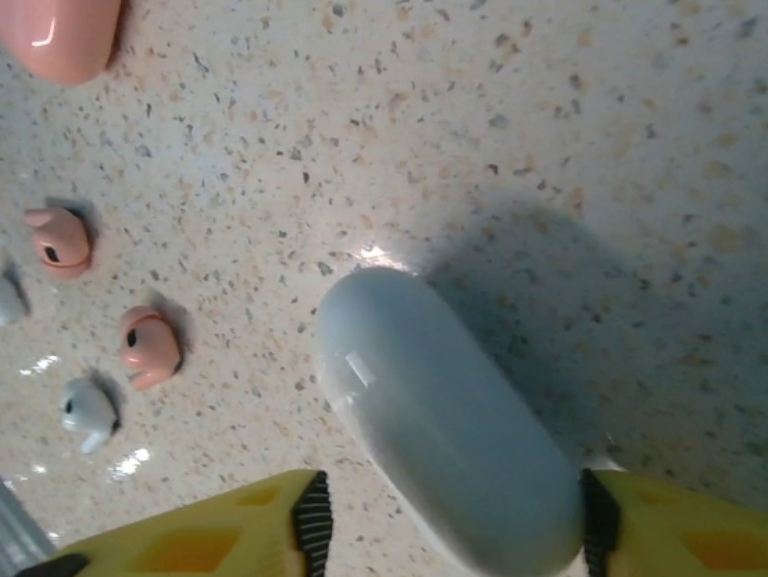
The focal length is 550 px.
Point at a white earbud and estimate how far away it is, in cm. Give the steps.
Location: (88, 410)
Opposite edges: (64, 385), (106, 439)
Span in the image = sqrt((106 - 64)**2 + (439 - 385)**2) = 68 px
True span ~ 2.4 cm
Depth = focal length * true span / span in the image = 550 * 2.4 / 68 = 19.4 cm
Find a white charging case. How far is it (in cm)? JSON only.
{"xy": [445, 428], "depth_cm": 8.2}
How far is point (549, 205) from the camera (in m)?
0.096
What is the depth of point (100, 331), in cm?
19.0
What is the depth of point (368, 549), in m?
0.143
